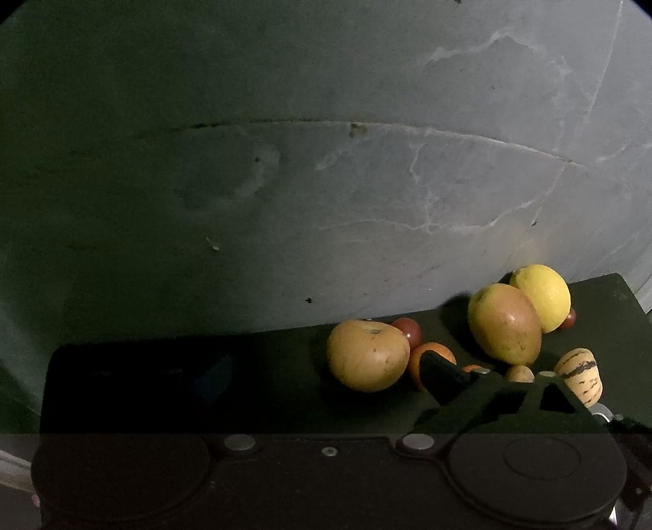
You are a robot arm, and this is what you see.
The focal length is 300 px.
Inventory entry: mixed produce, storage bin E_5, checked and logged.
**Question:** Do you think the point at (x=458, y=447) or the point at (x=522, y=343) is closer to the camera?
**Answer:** point at (x=458, y=447)

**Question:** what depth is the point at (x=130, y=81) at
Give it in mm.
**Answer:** 73

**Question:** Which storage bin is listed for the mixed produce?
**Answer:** The mixed produce is listed in storage bin E_5.

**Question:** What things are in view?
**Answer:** Assorted fruit, a dark surface, a grey marbled wall, black gripper parts

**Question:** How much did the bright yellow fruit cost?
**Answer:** I can't tell its price from the photo.

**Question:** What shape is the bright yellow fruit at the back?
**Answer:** Roughly round

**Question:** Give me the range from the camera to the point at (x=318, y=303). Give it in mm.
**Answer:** 200

